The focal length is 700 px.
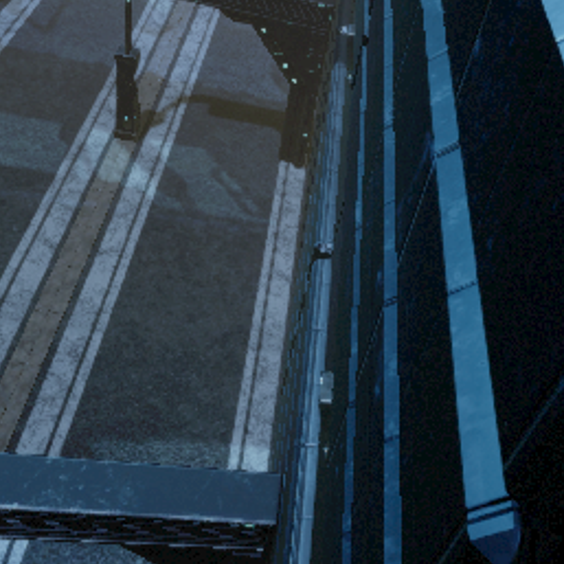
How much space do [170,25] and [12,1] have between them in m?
4.44

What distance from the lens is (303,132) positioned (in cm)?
1870

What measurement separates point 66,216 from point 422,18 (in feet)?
49.0

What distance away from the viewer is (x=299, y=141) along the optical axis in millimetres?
18962

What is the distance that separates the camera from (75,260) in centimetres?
1663

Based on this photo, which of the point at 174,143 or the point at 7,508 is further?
the point at 174,143

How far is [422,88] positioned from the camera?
10.8ft

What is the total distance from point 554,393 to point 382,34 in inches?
180

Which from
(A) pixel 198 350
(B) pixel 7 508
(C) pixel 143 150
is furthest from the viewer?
(C) pixel 143 150

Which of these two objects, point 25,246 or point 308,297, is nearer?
point 308,297

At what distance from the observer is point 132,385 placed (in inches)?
580

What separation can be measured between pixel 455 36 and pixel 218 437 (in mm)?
12185

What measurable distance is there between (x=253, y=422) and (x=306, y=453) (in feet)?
23.3

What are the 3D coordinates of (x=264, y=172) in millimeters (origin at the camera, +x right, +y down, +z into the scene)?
(-348, -3007, 19394)

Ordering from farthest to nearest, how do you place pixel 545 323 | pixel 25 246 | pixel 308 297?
pixel 25 246 > pixel 308 297 > pixel 545 323

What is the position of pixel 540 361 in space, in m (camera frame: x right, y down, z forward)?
(0.55, 0.17, 1.42)

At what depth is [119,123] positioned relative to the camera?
19140 mm

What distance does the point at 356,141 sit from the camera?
609 centimetres

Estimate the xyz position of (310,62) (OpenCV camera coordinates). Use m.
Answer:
(0.75, -5.39, 17.11)

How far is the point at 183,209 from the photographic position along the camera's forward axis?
18.1 meters

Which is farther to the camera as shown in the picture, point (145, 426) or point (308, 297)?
point (145, 426)

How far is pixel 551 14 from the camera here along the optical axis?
5.39ft

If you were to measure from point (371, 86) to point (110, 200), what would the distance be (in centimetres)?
1322
